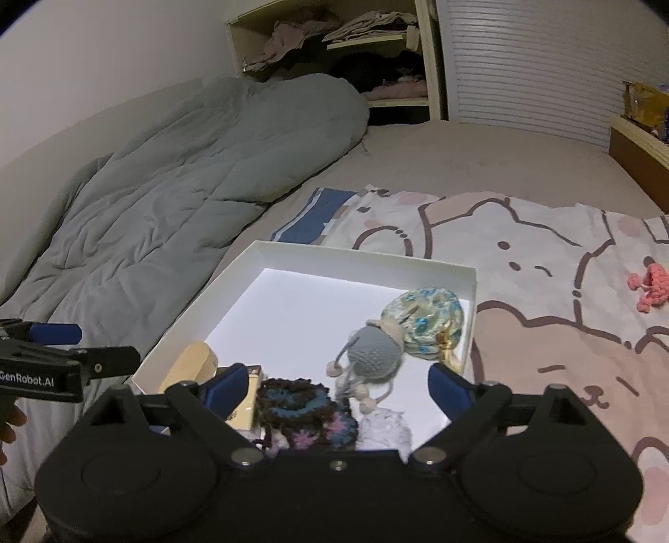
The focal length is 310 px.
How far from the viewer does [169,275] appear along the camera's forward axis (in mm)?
450

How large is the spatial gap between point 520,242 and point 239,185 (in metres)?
0.528

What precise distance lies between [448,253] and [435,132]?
655mm

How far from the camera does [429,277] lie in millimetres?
361

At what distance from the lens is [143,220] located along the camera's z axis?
470 millimetres

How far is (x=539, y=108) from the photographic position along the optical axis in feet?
2.549

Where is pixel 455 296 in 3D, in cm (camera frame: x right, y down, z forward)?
(12.5, 0.7, 32.5)

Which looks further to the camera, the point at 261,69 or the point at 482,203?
the point at 261,69

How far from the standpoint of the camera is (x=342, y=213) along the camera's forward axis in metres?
0.534

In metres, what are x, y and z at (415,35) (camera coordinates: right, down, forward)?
(0.246, -0.849, 0.757)

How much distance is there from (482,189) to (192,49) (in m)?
1.173

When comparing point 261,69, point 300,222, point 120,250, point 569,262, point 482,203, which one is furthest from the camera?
point 261,69

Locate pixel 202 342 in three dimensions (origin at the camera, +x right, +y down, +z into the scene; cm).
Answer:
(-16.5, 6.2, 34.1)

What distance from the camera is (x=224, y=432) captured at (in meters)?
0.062

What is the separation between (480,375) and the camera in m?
0.281

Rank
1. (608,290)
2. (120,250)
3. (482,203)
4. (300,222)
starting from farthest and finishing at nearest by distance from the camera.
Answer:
(300,222) > (482,203) > (120,250) > (608,290)

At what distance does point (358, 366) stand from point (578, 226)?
0.443m

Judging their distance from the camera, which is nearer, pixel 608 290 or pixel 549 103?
pixel 608 290

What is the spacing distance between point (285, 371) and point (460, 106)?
1.071 m

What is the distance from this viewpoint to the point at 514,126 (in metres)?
0.869

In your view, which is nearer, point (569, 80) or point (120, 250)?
point (120, 250)

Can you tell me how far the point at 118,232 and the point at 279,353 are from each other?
17.12 inches

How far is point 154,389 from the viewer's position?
29.9cm
